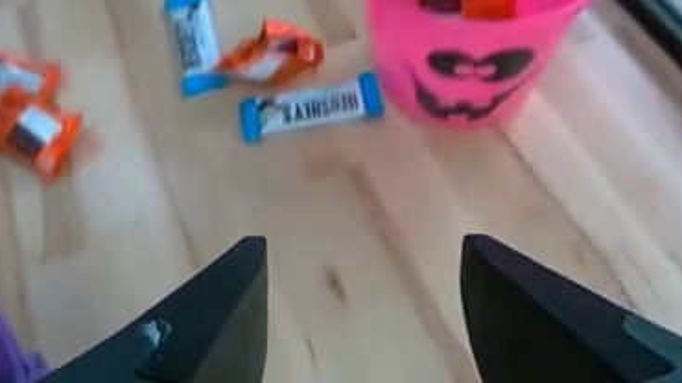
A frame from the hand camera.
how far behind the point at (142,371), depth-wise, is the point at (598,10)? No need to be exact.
approx. 0.38 metres

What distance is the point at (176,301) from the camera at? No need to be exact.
approx. 0.08 metres

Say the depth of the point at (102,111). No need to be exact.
approx. 0.42 metres

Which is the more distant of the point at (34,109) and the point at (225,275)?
the point at (34,109)

